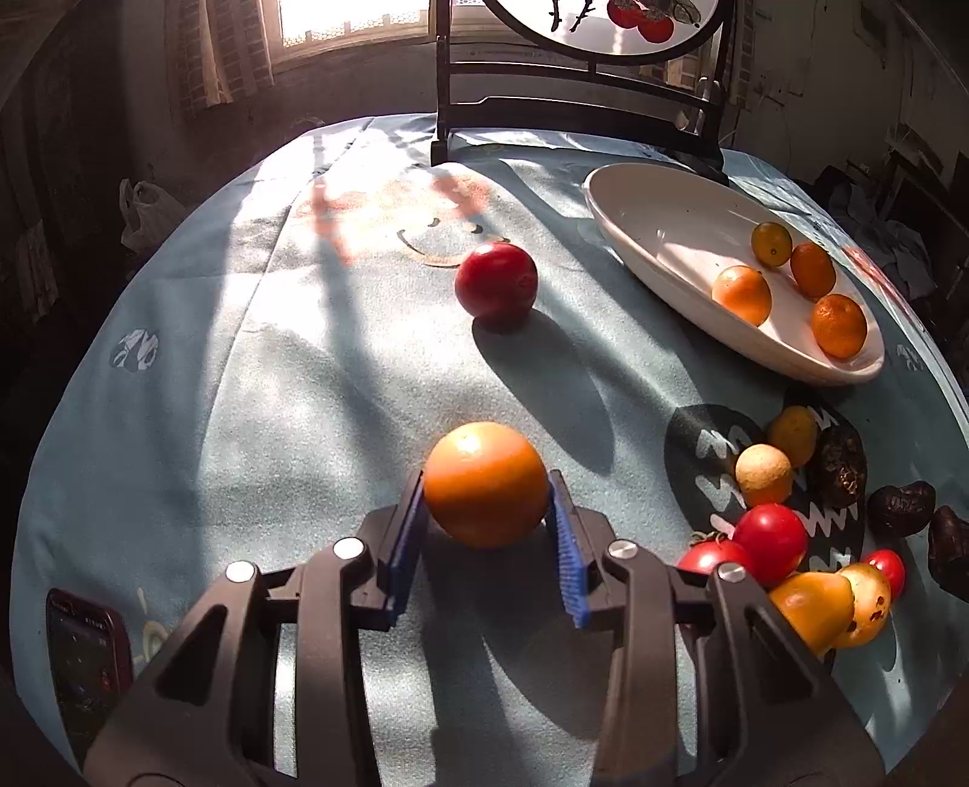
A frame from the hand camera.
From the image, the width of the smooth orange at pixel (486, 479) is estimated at 3.8 cm.
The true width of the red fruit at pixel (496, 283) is 3.8 cm.
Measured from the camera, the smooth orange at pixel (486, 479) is 9.8 cm away.
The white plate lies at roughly 25.2 cm from the camera.
